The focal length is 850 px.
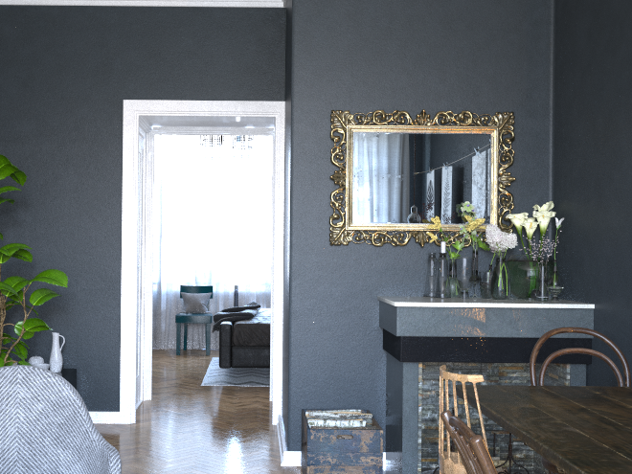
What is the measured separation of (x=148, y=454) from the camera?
196 inches

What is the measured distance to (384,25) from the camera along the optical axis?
4.92 m

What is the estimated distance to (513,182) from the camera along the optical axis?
16.3 ft

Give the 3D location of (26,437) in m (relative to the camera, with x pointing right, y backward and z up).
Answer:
(-0.98, -2.81, -0.68)

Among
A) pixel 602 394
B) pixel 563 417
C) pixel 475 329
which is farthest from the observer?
pixel 475 329

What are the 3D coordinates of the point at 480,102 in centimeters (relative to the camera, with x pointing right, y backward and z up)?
(94, -496, 77)

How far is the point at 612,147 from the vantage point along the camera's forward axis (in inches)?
164

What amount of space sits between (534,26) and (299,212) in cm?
172

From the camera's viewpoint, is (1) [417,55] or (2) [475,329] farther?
(1) [417,55]

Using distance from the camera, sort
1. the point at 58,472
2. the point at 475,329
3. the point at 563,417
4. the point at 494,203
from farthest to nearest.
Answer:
1. the point at 494,203
2. the point at 475,329
3. the point at 58,472
4. the point at 563,417

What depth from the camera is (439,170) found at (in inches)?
193

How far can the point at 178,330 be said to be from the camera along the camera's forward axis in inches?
387

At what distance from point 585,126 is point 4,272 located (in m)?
3.92

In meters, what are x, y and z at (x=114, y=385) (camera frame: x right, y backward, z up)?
(-1.42, -5.89, -1.05)

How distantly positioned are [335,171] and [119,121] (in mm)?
1912

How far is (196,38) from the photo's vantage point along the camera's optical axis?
598 cm

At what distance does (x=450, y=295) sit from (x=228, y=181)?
612 centimetres

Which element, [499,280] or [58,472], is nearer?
[58,472]

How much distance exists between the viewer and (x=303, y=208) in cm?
487

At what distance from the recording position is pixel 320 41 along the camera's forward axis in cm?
490

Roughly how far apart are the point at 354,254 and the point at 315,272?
0.81ft

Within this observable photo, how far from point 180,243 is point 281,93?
476cm

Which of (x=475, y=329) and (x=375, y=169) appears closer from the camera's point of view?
(x=475, y=329)
